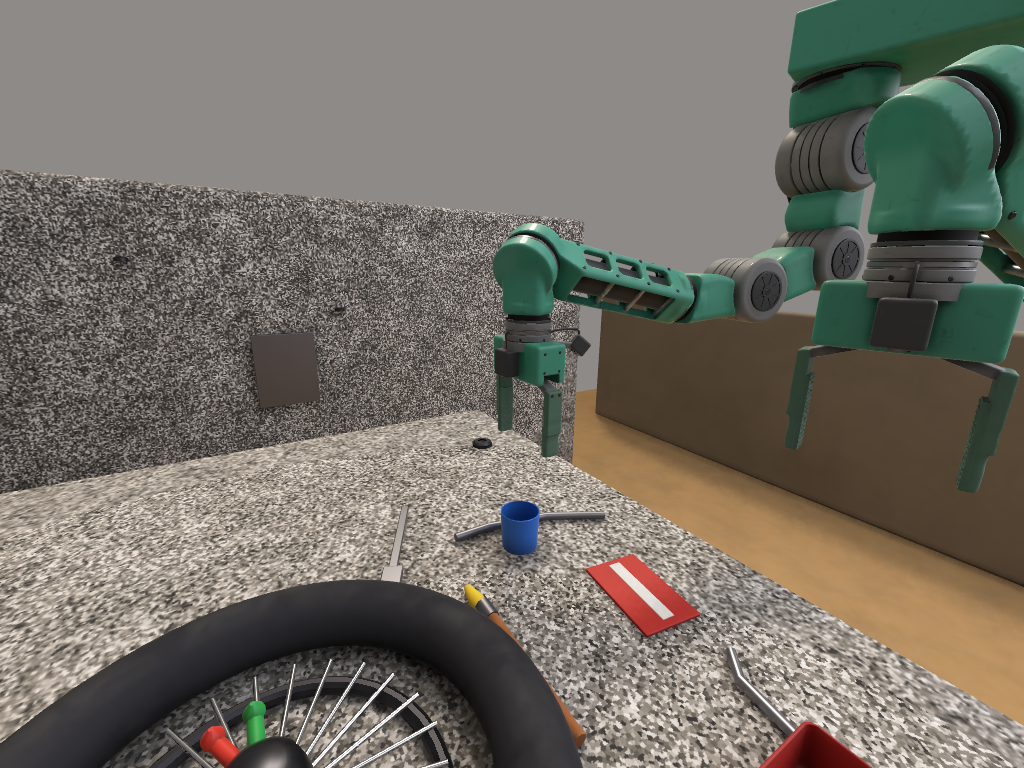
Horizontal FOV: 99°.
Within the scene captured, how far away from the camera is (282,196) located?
4.880 feet

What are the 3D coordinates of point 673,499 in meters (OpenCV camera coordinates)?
(0.883, 0.632, 2.417)

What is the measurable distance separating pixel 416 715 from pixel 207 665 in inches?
8.22

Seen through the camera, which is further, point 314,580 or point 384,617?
point 314,580

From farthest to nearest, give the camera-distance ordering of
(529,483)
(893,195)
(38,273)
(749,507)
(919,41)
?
(749,507), (38,273), (529,483), (919,41), (893,195)

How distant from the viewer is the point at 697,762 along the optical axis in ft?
1.28

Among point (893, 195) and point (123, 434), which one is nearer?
point (893, 195)

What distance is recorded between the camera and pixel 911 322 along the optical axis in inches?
12.20

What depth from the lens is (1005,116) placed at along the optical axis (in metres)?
0.28

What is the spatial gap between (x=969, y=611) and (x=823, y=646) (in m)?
1.84

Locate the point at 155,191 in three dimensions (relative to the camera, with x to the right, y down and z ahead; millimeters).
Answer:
(-1057, -571, 1310)

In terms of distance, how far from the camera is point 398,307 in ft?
5.82

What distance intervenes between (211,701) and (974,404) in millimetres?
2609

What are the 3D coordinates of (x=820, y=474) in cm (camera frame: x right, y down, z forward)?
(164.1, 48.2, 235.1)

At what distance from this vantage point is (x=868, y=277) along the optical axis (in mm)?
342

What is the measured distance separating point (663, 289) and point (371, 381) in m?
1.41

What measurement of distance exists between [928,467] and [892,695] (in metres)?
2.11

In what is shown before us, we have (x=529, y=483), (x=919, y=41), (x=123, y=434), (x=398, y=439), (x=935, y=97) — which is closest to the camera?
(x=935, y=97)

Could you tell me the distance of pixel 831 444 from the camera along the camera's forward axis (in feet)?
7.51

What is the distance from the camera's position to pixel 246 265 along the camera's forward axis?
1.47 meters

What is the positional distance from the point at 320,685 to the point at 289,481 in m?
0.55

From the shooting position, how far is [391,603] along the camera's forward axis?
1.578ft

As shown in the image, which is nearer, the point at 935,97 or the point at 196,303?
the point at 935,97
